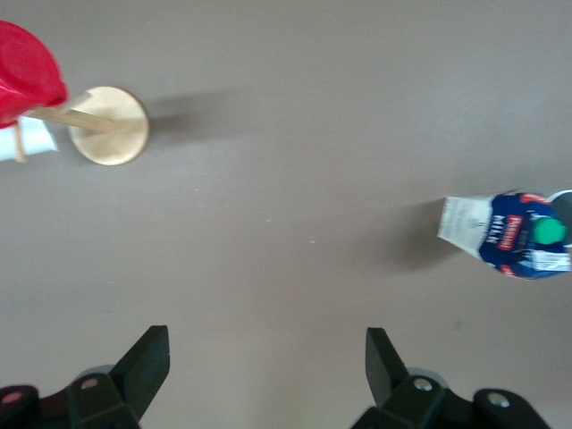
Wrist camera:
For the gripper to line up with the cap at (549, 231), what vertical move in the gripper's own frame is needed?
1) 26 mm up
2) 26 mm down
1

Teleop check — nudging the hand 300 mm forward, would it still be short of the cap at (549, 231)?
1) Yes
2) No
2

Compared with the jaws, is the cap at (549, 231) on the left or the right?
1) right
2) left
1

